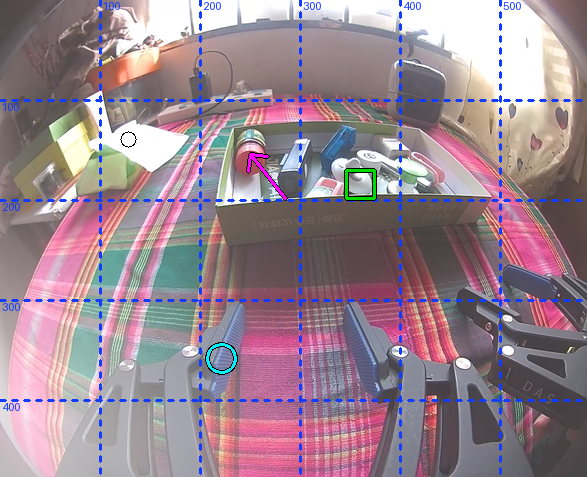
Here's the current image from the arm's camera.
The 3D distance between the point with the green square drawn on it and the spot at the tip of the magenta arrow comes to 10.2cm.
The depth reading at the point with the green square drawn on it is 18.0cm.
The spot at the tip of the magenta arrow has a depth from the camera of 19.3cm.
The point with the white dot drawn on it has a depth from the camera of 23.0cm.
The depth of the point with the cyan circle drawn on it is 7.5cm.
